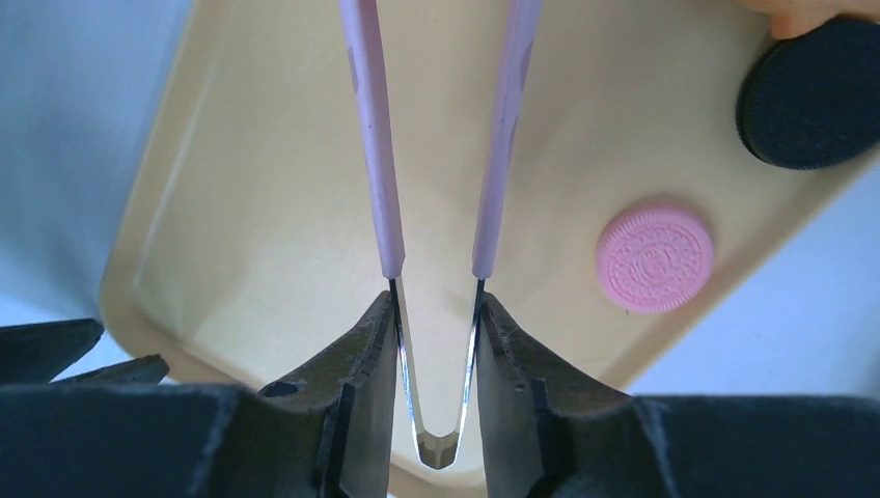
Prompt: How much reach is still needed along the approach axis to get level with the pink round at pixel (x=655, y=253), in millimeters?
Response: I'd say 30 millimeters.

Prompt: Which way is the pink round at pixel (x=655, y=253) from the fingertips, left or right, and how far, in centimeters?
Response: It's 8.6 centimeters to the right.

